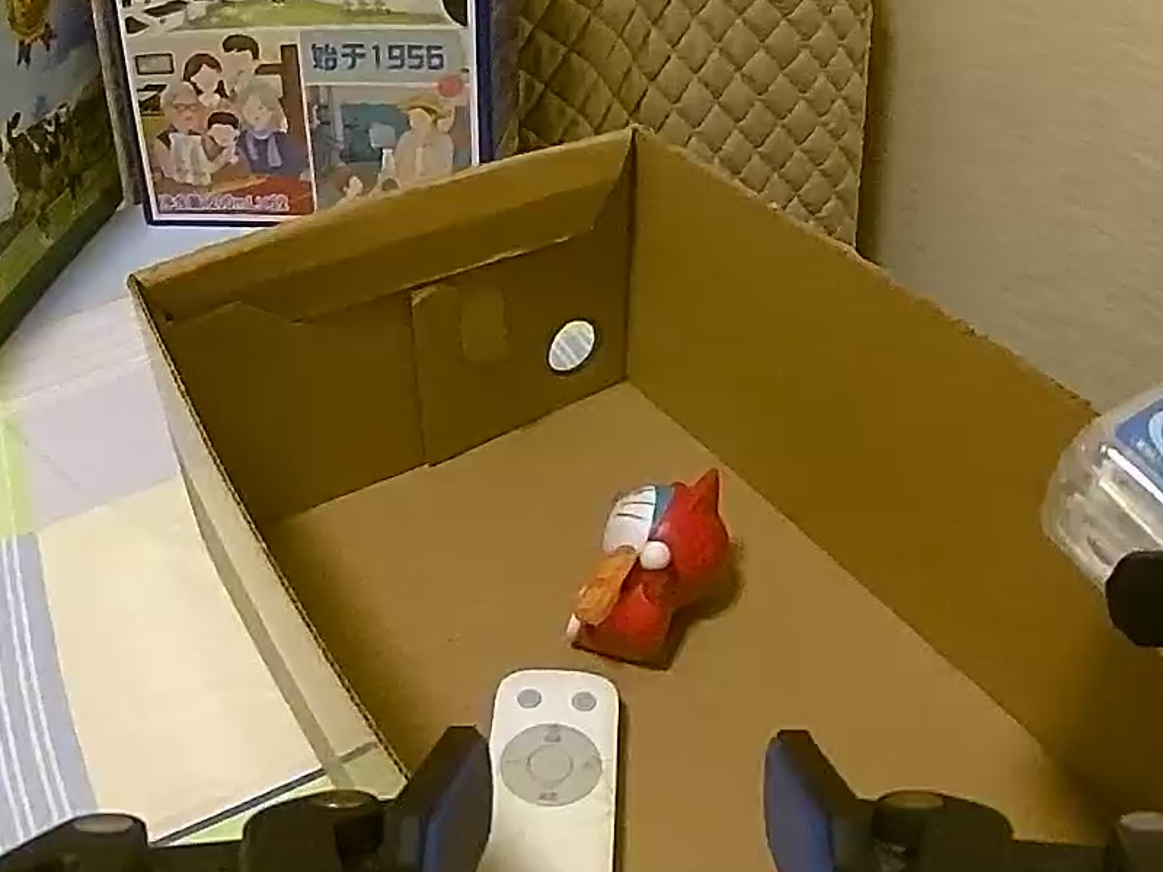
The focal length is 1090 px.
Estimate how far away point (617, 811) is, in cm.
33.5
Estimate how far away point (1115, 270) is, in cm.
80.1
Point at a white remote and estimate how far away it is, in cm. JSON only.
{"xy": [543, 859], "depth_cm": 30.7}
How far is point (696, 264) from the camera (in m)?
0.425
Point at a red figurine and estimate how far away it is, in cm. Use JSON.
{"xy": [664, 564], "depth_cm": 36.1}
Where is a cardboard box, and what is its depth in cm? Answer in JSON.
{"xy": [398, 485], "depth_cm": 44.6}
